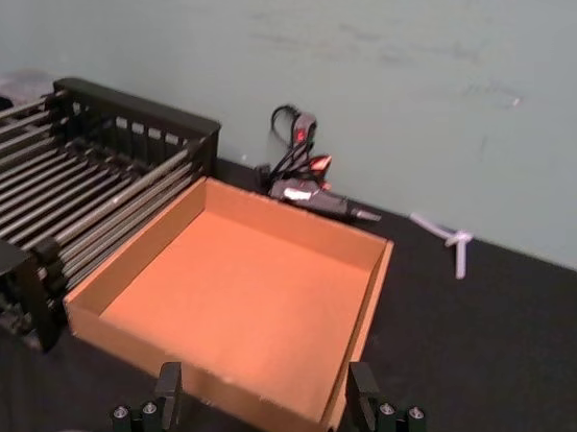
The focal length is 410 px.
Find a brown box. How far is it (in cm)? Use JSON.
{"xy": [249, 289], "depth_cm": 36.6}
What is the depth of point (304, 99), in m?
0.457
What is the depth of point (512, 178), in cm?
41.3
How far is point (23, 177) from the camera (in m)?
0.441
